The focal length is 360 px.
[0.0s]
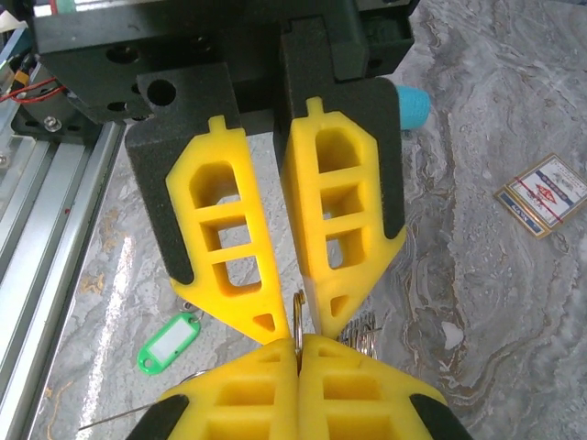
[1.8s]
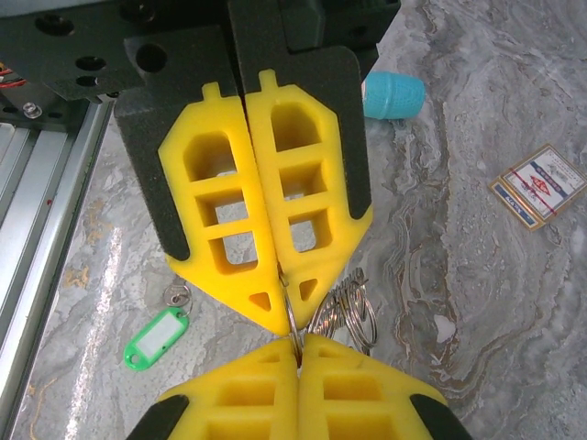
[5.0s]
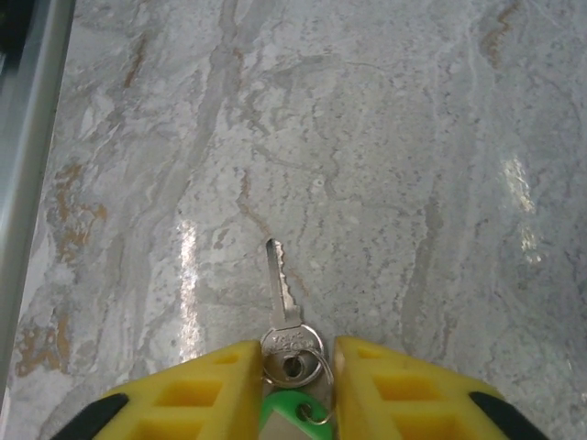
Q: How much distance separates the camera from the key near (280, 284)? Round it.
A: 11 cm.
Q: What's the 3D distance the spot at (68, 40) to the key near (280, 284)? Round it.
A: 14 cm.
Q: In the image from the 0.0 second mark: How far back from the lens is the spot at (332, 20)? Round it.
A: 8 cm.
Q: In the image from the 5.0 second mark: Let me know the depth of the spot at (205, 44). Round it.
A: 14 cm.
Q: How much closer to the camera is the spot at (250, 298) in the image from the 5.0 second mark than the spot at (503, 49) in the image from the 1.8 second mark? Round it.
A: 35 cm.
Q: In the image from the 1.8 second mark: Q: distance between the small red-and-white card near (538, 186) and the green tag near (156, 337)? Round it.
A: 36 cm.
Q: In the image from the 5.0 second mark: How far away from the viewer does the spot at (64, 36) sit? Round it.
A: 15 cm.
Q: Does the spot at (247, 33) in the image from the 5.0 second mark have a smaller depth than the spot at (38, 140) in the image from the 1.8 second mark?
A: Yep.
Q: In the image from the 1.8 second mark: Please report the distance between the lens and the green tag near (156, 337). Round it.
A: 25 cm.
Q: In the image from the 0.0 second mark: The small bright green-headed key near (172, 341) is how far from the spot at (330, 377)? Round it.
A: 21 cm.
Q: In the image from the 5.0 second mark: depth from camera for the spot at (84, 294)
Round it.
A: 11 cm.
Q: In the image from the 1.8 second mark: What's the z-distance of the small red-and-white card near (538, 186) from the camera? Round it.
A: 34 cm.
